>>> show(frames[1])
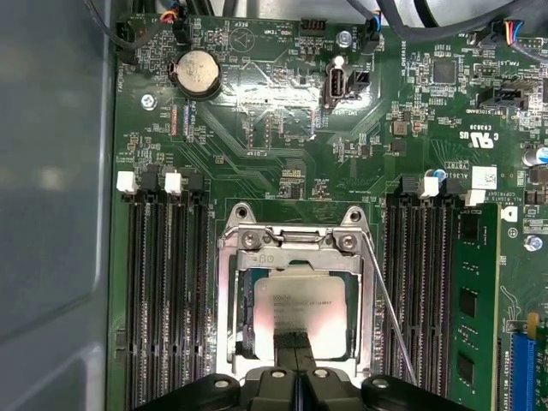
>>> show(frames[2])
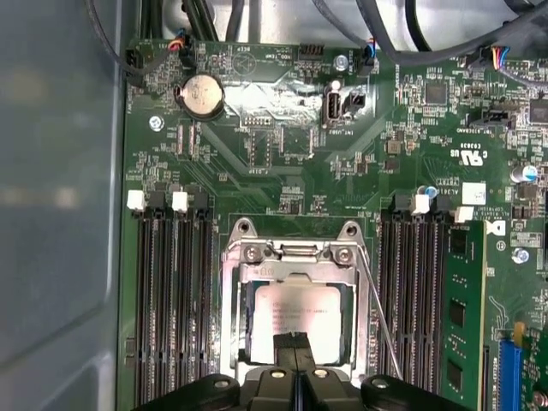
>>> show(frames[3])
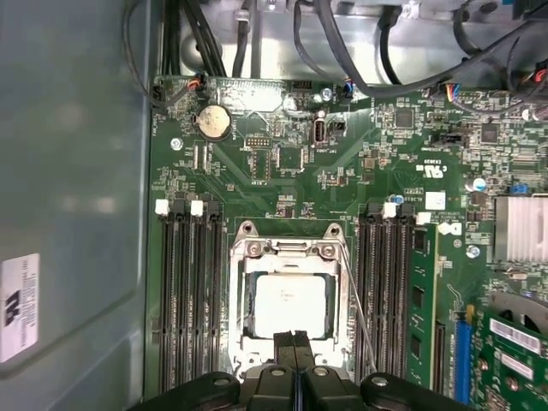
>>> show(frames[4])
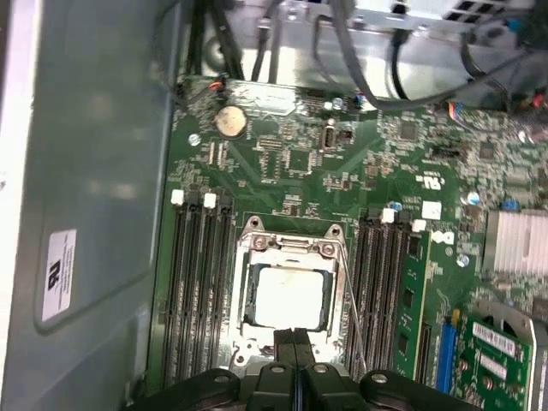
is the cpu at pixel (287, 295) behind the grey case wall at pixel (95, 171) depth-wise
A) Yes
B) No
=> A)
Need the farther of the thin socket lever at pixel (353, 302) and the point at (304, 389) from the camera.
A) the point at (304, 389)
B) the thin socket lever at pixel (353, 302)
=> B)
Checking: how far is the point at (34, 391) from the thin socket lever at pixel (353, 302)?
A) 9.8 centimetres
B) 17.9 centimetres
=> B)
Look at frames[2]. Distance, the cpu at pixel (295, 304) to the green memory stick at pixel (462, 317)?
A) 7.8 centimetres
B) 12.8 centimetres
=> A)
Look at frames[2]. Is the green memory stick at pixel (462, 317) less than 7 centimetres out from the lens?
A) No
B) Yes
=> A)
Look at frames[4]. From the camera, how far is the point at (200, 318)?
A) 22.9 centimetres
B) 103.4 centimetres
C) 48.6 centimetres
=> A)
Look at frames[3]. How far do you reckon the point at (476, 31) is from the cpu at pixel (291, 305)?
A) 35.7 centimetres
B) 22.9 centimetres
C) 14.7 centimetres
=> B)
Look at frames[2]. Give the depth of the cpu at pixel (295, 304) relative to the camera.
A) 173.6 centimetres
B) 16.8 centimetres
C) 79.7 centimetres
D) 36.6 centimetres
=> B)
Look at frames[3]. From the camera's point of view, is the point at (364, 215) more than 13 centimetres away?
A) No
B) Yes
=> B)
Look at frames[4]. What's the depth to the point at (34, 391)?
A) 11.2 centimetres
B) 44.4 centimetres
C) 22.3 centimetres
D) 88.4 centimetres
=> A)
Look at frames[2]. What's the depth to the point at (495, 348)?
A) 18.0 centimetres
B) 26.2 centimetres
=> A)
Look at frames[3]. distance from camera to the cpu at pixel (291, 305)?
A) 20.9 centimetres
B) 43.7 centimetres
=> A)
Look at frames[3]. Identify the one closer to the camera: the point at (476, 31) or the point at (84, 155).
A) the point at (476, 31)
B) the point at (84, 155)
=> B)
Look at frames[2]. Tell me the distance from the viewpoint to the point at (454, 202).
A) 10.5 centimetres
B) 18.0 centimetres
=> B)
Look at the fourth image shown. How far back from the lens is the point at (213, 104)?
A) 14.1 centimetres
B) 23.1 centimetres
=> B)
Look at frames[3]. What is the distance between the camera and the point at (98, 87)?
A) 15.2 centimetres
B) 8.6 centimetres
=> A)
